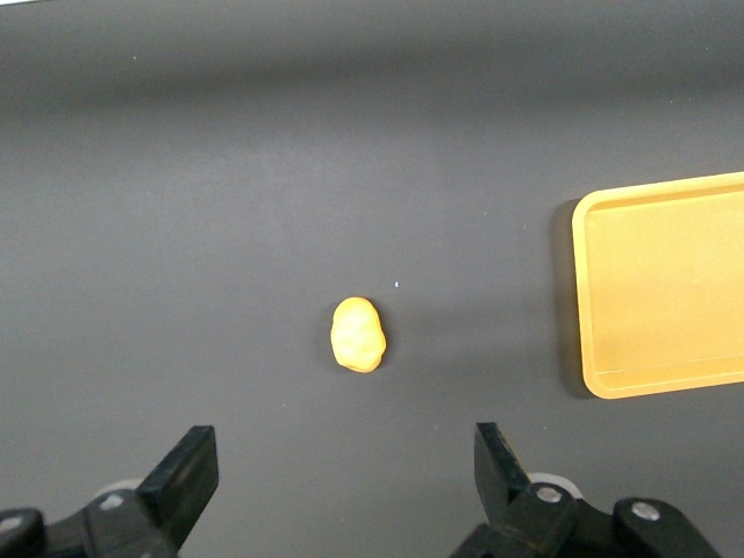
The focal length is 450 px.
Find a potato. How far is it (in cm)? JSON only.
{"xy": [357, 335], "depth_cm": 54.0}
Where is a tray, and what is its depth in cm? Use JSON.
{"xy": [669, 292], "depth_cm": 57.8}
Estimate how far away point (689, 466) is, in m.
0.613
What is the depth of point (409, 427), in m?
0.603
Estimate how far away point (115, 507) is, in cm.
10.3
